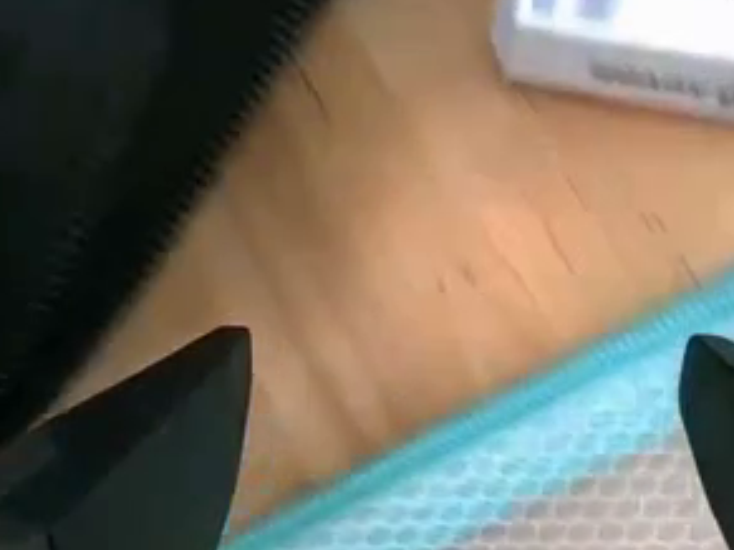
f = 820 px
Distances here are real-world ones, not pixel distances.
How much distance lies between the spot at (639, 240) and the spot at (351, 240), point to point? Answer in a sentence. The 3D distance between the spot at (639, 240) and the spot at (351, 240) comes to 5.5 centimetres.
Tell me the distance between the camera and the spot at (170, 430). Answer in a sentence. Looking through the camera, the spot at (170, 430) is about 7.8 centimetres away.
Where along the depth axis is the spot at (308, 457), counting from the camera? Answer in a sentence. Relative to the camera, the spot at (308, 457) sits at a depth of 15.4 centimetres.
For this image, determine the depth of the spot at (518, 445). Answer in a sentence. The distance between the camera and the spot at (518, 445) comes out to 14.9 centimetres.
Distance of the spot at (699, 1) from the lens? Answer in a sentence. The picture puts the spot at (699, 1) at a depth of 13.3 centimetres.
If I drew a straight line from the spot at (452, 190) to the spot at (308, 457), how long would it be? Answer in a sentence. The actual distance between the spot at (452, 190) and the spot at (308, 457) is close to 5.8 centimetres.
